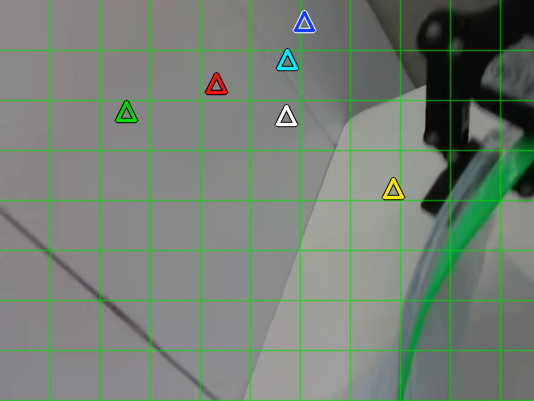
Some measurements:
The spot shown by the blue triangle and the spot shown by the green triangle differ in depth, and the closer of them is the spot shown by the green triangle.
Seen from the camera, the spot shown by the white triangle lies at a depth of 61.7 centimetres.
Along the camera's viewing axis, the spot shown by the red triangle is 53.0 centimetres out.
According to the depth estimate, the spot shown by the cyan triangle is 64.7 centimetres from the camera.
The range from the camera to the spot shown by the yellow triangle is 55.3 centimetres.
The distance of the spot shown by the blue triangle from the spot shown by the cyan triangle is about 9.3 centimetres.
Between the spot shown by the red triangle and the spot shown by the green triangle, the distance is 12.8 centimetres.
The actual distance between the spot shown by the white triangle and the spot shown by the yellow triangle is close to 15.8 centimetres.
